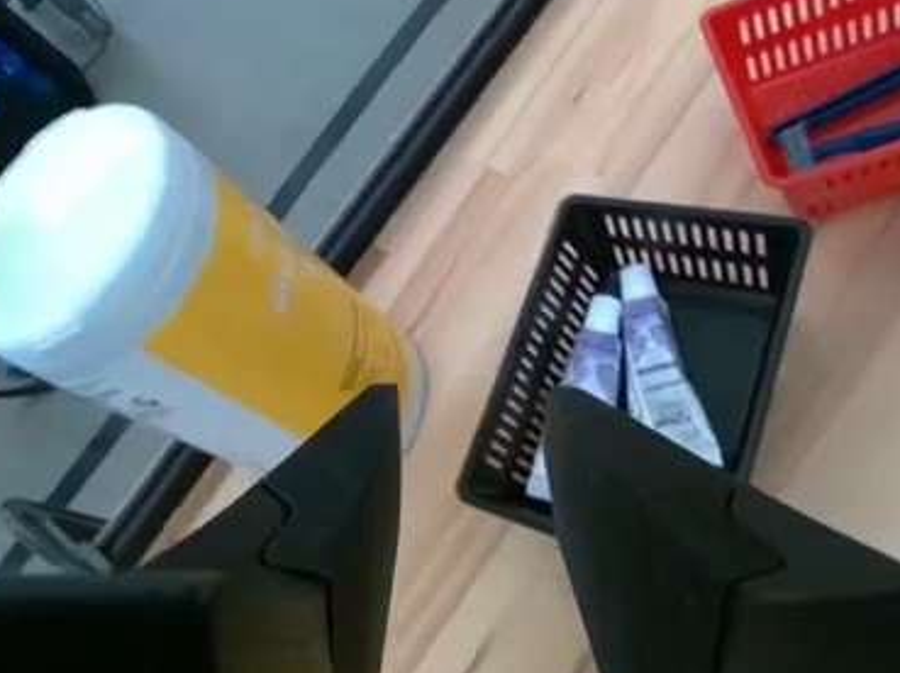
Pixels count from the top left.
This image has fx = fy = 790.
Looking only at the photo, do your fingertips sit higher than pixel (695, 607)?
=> yes
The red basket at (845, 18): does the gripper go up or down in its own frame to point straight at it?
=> up
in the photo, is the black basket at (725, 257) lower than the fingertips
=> no
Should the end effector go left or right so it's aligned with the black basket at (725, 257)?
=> right
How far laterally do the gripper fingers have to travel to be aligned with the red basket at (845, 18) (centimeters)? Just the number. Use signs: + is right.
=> 20.8
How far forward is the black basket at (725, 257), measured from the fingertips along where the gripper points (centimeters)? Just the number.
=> 24.8
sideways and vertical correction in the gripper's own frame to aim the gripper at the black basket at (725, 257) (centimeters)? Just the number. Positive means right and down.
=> (13.6, 5.3)
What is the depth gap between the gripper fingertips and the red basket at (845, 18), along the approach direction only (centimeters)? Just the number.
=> 31.7
